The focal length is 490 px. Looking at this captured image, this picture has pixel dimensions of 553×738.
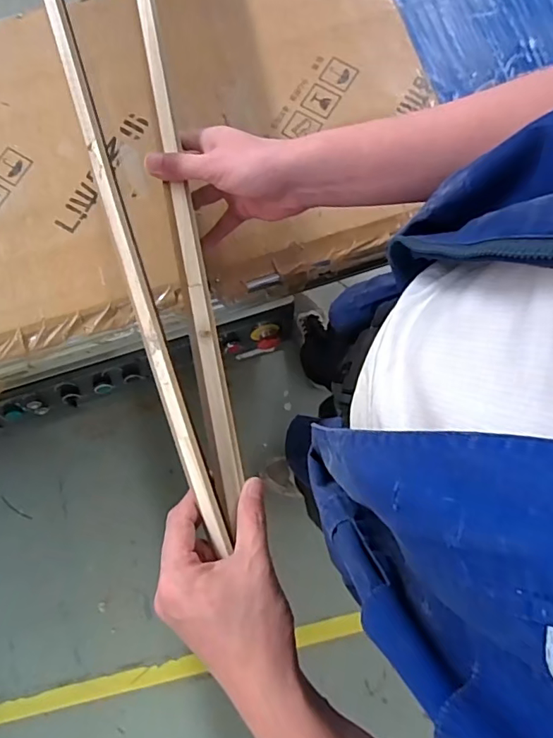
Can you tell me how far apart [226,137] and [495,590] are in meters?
0.353

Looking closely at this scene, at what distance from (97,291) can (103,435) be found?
0.970 metres

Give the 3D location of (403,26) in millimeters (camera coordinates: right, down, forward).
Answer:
(147, -407, 580)

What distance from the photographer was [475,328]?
27.5 centimetres

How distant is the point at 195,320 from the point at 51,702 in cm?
136.5

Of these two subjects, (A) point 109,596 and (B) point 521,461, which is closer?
(B) point 521,461

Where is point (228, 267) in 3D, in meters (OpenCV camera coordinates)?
(-0.054, -0.109, 0.515)

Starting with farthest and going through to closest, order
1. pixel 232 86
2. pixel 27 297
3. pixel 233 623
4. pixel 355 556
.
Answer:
pixel 232 86 > pixel 27 297 > pixel 233 623 > pixel 355 556

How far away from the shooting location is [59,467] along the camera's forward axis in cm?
133.5

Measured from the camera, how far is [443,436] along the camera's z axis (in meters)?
0.203

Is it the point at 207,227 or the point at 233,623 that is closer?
the point at 233,623

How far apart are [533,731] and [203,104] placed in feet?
1.874

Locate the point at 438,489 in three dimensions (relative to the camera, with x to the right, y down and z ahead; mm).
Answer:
(59, 45, 193)

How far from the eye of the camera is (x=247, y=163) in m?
0.375

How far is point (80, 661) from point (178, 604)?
122.9cm

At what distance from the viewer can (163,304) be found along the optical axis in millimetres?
507

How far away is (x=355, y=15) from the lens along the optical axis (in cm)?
57.7

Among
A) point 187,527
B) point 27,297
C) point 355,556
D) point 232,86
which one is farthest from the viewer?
point 232,86

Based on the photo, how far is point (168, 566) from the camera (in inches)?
13.10

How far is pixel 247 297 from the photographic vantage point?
1.764 feet

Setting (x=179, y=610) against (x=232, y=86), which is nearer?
(x=179, y=610)

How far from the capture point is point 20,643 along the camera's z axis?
1.246 metres

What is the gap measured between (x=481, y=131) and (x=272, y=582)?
0.339 m
